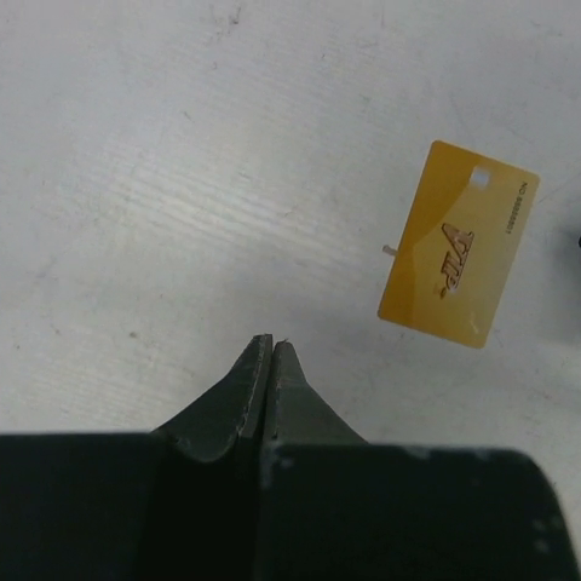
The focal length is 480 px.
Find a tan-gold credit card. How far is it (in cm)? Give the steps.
Position in the image: (473, 202)
Endpoints: (429, 331), (487, 157)
Span in pixels = √((487 - 429)² + (331 - 157)²) = 183 px
Physical span ≈ 8.4 cm
Distance = focal length · physical span / span in pixels = 480 · 8.4 / 183 = 22.0 cm
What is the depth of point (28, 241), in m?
0.21
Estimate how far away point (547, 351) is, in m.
0.23
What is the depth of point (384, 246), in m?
0.22
